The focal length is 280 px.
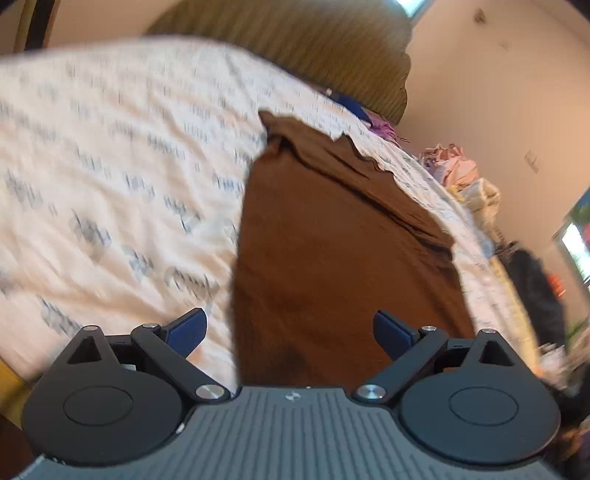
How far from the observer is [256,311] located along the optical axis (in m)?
0.188

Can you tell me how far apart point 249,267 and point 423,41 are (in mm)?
2211

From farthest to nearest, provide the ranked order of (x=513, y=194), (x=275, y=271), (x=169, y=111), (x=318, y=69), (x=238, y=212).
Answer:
(x=513, y=194) > (x=318, y=69) > (x=169, y=111) > (x=238, y=212) > (x=275, y=271)

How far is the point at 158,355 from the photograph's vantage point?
73mm

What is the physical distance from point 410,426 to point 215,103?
0.444 metres

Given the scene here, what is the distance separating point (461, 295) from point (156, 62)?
671mm

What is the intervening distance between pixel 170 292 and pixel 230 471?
141 mm

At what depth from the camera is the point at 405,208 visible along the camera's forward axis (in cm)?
51.2

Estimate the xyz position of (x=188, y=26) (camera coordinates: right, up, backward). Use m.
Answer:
(-0.390, 0.847, -0.736)

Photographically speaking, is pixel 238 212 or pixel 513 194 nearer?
pixel 238 212

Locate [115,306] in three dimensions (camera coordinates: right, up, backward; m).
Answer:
(-0.102, -0.034, -0.134)

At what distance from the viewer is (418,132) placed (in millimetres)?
2097

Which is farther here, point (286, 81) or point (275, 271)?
point (286, 81)

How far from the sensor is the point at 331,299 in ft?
0.771

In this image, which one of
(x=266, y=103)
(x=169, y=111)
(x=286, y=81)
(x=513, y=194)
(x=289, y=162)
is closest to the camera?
(x=169, y=111)

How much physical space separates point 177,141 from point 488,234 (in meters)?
1.082

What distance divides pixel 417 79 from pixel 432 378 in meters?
2.479

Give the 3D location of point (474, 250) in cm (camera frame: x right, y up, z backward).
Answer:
(48.0, -0.5, -60.1)

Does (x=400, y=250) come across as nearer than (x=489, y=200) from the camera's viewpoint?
Yes

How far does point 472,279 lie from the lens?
49.3 cm

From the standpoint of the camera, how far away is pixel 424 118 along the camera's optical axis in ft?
6.635

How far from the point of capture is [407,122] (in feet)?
7.034

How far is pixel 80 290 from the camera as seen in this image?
0.125 metres
